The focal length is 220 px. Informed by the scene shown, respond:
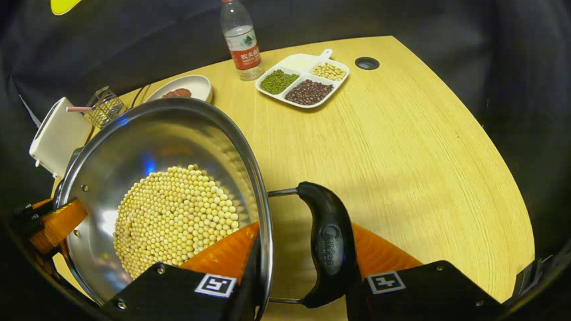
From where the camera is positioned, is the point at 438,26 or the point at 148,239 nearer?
the point at 148,239

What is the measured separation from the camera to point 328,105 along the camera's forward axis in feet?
1.117

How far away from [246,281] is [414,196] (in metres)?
0.229

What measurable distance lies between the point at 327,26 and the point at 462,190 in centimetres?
50.5

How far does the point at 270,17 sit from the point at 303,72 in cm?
20.5

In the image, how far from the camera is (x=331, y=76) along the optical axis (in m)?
0.367

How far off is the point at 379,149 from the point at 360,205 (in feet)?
0.312

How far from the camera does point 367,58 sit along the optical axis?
0.399 meters

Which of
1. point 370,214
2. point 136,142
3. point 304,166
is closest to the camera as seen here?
point 136,142

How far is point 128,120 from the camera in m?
0.182

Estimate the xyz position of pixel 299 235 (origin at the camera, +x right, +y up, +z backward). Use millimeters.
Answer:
(15, -99, -233)

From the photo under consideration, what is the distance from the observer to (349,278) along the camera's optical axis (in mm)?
78

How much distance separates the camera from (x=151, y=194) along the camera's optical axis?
0.194m

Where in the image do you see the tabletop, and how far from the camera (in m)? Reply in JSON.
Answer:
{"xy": [402, 156], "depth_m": 0.259}

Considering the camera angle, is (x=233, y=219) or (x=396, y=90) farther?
(x=396, y=90)

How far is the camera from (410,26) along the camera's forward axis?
1.281 feet

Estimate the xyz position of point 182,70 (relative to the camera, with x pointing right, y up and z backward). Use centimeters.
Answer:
(-31.1, 28.9, -52.0)

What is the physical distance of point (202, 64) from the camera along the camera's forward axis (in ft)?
1.687
